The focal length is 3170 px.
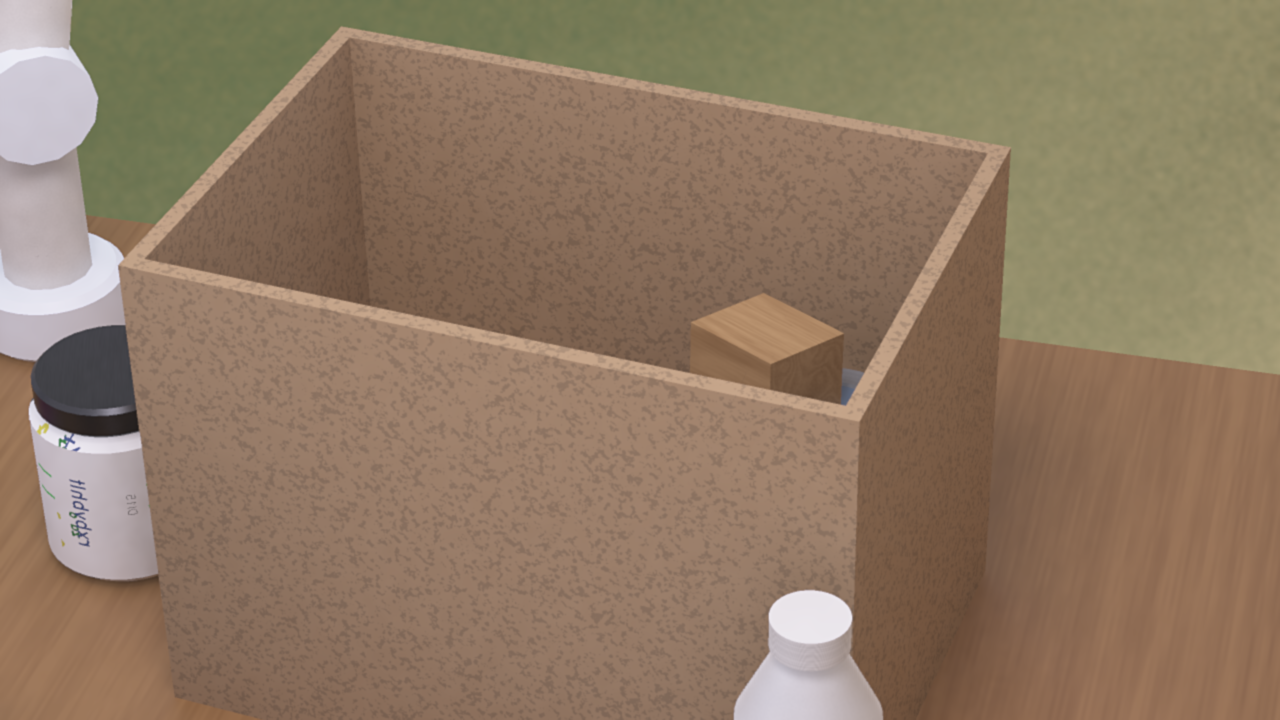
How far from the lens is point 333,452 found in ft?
4.05

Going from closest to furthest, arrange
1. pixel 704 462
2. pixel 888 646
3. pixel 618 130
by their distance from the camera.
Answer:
1. pixel 704 462
2. pixel 888 646
3. pixel 618 130

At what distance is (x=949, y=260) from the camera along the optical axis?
121.8 cm

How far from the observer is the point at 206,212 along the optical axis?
1.27 m

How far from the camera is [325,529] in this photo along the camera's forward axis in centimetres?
126.0

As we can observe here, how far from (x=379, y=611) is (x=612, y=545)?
119mm

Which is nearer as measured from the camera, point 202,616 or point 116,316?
point 202,616

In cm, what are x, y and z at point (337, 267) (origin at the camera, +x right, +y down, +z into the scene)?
(-13.4, -4.1, 140.3)

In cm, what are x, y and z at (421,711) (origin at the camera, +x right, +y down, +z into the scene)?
(-9.0, 14.4, 129.8)

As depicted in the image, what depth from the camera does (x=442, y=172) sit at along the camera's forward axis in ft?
4.56

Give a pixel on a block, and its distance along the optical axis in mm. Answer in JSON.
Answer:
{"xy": [769, 349], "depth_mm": 1270}

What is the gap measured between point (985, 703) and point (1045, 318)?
4.781ft

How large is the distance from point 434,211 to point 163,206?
1.58 metres

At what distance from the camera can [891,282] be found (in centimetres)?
133.3

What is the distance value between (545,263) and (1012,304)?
1.44 m

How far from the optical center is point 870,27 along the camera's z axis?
125.88 inches

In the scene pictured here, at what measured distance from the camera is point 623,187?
1.36m

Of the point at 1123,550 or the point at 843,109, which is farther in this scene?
the point at 843,109
